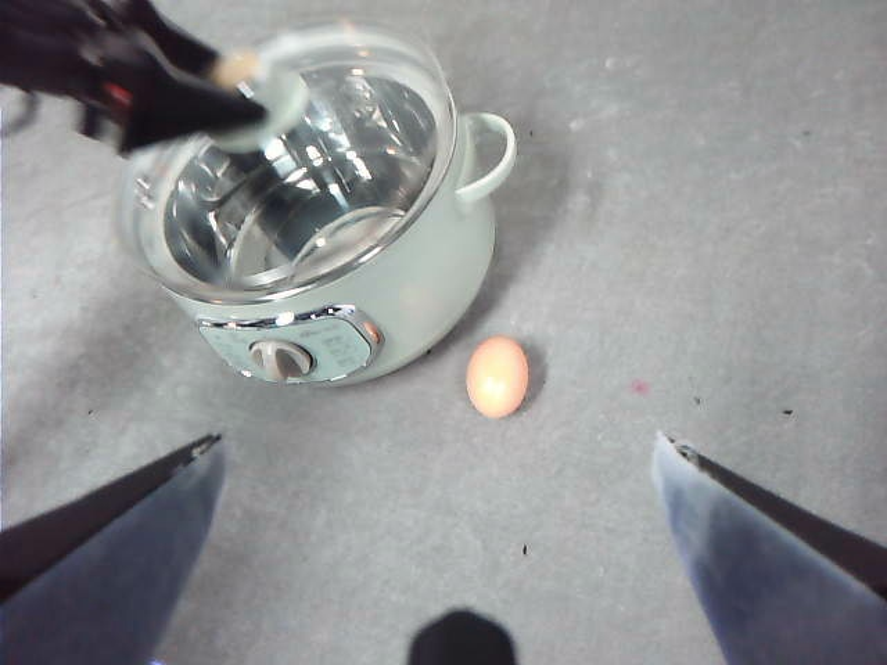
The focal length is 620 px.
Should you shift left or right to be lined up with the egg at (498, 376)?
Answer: Right
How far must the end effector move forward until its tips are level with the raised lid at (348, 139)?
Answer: 404mm
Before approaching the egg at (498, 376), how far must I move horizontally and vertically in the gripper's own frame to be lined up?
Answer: Right 30mm; down 106mm
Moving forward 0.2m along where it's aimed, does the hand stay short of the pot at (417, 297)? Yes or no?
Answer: Yes
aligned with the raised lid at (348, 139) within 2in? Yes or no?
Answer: No
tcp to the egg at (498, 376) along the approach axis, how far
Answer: 260mm
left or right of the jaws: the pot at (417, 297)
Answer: Left
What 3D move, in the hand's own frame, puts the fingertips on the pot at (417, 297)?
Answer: Left 24mm; down 56mm; forward 276mm
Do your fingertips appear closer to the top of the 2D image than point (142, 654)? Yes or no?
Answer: Yes
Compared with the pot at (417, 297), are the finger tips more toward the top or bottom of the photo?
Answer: Bottom
